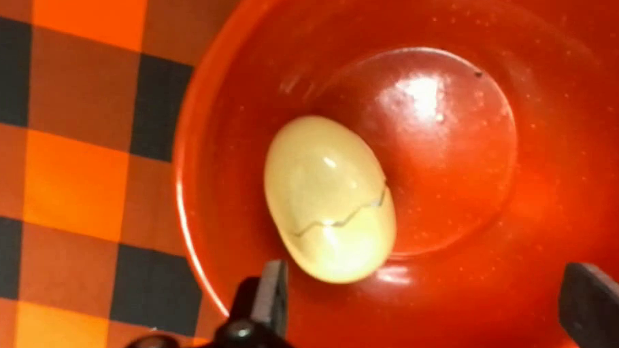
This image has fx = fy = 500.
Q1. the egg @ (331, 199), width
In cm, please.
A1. Approximately 4.3 centimeters.

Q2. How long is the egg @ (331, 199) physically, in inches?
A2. Approximately 2.5 inches.

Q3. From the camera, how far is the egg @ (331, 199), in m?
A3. Approximately 0.170 meters.

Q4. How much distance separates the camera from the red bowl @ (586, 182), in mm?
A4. Approximately 190 millimeters.

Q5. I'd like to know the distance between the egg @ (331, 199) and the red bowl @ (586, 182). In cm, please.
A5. Approximately 9.9 centimeters.

